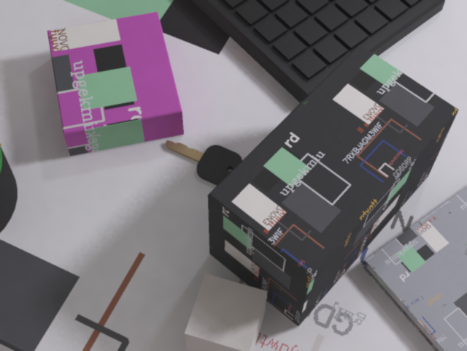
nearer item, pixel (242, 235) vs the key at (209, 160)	Pixel (242, 235).
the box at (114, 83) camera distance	49.7 cm.
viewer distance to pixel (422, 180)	49.1 cm.
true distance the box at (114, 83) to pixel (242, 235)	14.5 cm.
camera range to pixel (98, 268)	46.6 cm.
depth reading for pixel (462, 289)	45.1 cm.
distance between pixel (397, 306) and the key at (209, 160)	14.3 cm.
